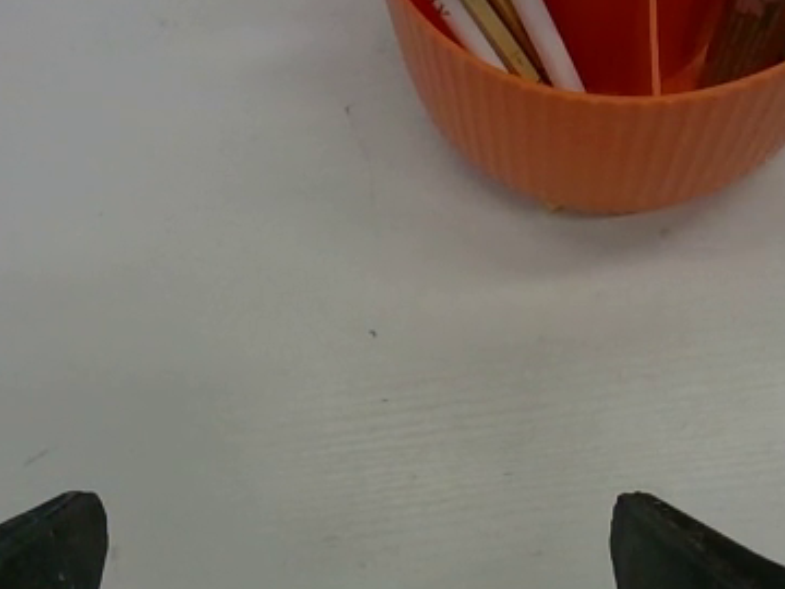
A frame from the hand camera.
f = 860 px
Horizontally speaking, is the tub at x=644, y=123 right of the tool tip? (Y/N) Y
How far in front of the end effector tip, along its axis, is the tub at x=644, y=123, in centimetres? 10.8 centimetres
